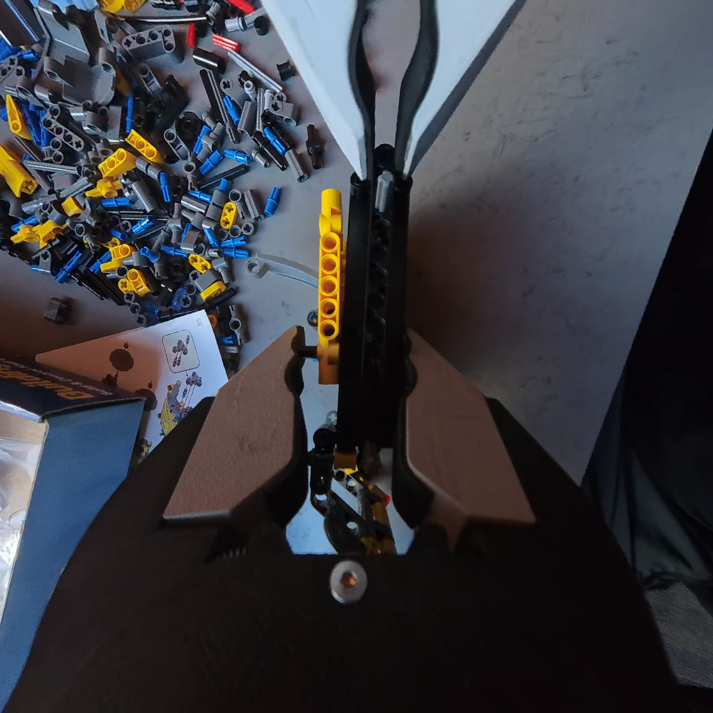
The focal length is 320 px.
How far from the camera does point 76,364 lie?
0.651 feet

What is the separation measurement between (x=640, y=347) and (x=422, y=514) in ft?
0.849

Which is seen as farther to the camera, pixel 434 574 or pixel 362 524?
pixel 362 524

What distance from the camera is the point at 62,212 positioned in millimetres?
189

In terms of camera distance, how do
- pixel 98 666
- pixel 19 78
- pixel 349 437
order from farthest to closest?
1. pixel 19 78
2. pixel 349 437
3. pixel 98 666

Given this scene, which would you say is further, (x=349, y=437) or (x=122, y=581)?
(x=349, y=437)

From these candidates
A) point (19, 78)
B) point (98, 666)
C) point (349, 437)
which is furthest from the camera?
point (19, 78)

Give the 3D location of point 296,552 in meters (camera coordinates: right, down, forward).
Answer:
(-0.037, 0.119, 0.191)

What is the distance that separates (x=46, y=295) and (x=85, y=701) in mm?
246

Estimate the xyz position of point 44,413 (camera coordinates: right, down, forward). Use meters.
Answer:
(-0.130, 0.024, 0.130)

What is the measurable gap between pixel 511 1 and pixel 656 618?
1299 mm

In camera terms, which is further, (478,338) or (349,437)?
(478,338)

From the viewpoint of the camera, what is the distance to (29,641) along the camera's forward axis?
149 mm

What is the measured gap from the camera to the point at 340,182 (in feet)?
0.611

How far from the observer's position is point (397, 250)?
0.376 feet

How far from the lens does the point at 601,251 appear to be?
6.92 inches

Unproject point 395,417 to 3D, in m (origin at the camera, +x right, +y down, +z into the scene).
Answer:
(0.014, 0.022, 0.114)

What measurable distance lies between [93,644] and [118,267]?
20.1 centimetres

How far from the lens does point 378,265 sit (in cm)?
11.1

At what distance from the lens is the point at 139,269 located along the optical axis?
0.190 meters

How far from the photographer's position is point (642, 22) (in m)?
0.172

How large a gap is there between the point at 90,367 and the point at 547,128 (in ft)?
0.995

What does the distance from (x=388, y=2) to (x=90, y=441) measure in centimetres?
28.6
